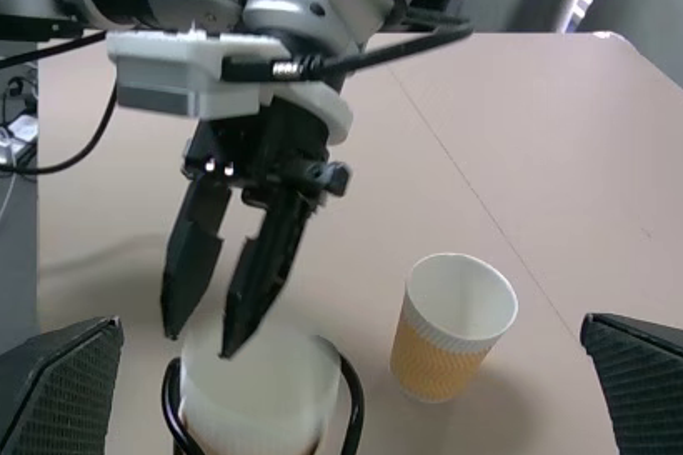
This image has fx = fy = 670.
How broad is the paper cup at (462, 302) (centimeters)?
5.9
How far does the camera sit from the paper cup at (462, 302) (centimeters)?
43.2
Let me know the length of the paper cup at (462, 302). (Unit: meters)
0.097
